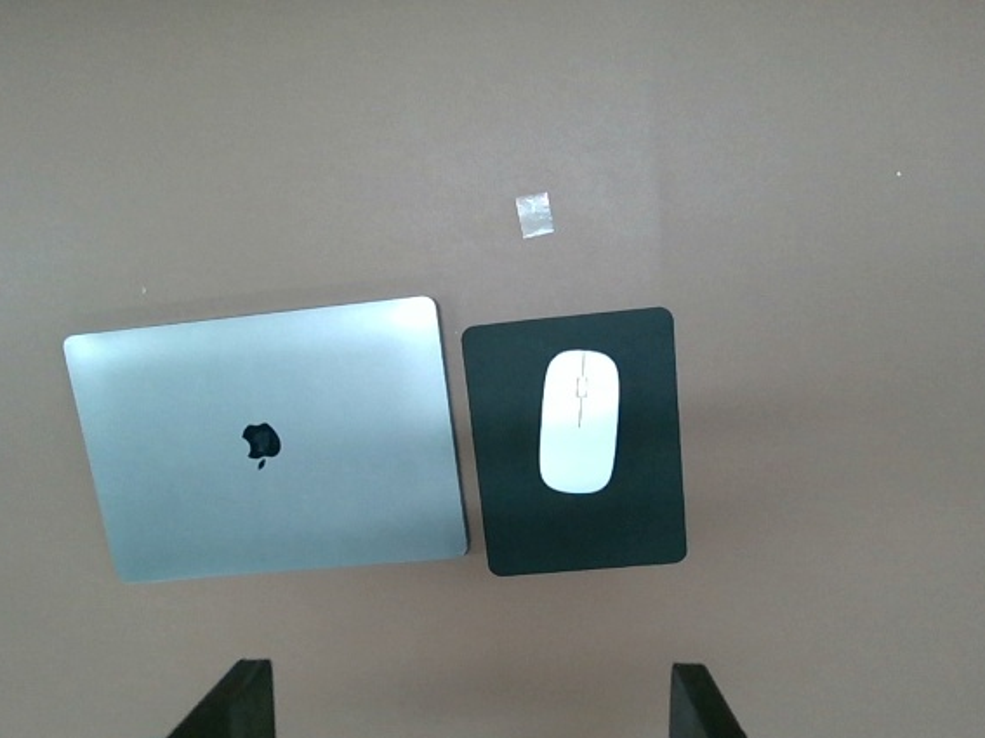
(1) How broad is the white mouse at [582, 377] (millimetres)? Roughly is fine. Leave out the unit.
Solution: 59
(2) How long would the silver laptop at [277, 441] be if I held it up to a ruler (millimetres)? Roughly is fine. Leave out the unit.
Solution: 305
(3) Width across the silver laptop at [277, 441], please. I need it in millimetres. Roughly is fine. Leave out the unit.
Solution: 213
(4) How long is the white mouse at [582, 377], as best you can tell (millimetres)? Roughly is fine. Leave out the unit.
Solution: 112
